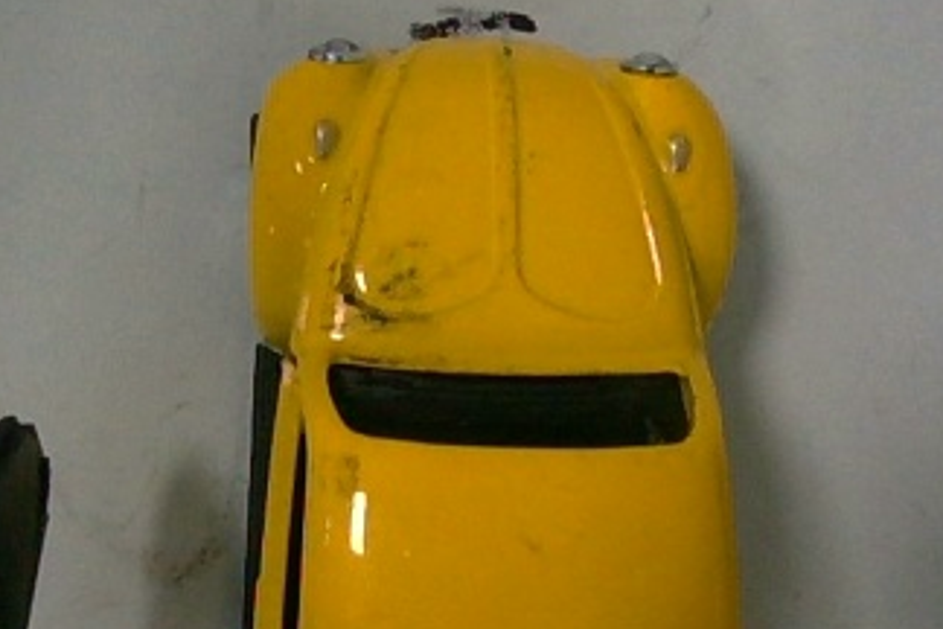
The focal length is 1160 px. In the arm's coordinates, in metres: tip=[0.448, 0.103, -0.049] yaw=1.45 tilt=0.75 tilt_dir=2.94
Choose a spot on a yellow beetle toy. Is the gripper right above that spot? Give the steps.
Yellow beetle toy: pixel (496, 330)
Where the gripper would land: (455, 428)
Offset right in the picture ≈ 0.003 m
Offset up in the picture ≈ 0.007 m
Picture right, in the arm's axes = (cos(yaw), sin(yaw)) = (cos(1.45), sin(1.45)) = (0.121, 0.993)
Picture up, in the arm's axes = (-sin(yaw), cos(yaw)) = (-0.993, 0.121)
Move = offset right × picture right + offset up × picture up = 0.003 × (0.121, 0.993) + 0.007 × (-0.993, 0.121) = (-0.007, 0.004) m
Target = tip + move = (0.448, 0.103) + (-0.007, 0.004) = (0.441, 0.107) m
Length of the move = √((-0.007)² + 0.004²) = 0.008 m
Lined up (within 0.02 m)? 0.008 < 0.02, so yes
